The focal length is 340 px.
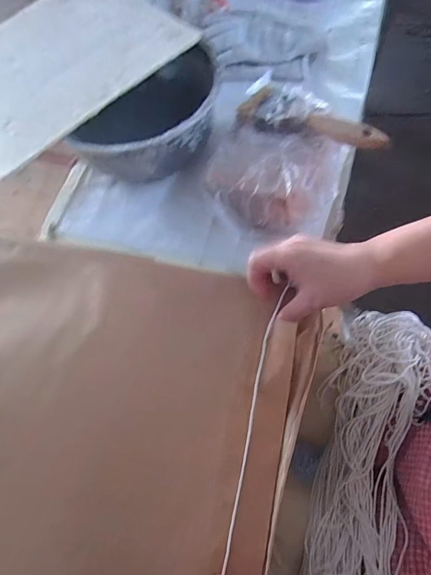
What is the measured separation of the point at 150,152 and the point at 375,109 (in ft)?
4.414

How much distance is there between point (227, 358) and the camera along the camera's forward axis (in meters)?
0.323

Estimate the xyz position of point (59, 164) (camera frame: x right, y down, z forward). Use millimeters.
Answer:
(-199, -150, 537)

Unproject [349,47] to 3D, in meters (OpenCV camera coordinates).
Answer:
(0.205, -0.342, 0.566)

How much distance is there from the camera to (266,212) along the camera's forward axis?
15.48 inches

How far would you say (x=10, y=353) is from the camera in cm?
34.3

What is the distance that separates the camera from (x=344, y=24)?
1.952 ft

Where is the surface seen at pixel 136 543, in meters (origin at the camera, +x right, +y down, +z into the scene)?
(-0.065, 0.213, 0.260)

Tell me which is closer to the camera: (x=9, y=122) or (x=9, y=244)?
(x=9, y=244)

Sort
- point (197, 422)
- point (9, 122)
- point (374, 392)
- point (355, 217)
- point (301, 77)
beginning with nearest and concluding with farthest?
1. point (197, 422)
2. point (374, 392)
3. point (9, 122)
4. point (301, 77)
5. point (355, 217)

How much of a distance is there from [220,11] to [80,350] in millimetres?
574

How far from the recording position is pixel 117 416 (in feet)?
0.994

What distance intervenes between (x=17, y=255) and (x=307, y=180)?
30.9 centimetres

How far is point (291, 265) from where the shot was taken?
314mm

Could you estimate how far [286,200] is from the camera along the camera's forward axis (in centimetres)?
37.2

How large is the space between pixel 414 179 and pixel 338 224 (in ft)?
4.004

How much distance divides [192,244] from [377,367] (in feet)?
0.857

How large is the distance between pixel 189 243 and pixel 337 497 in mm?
344

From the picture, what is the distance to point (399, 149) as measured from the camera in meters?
1.375

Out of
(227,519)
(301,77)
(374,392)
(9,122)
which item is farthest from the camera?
(301,77)

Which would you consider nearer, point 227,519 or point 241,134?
point 227,519

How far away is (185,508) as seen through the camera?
27.1 centimetres

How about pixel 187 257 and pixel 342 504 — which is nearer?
pixel 342 504
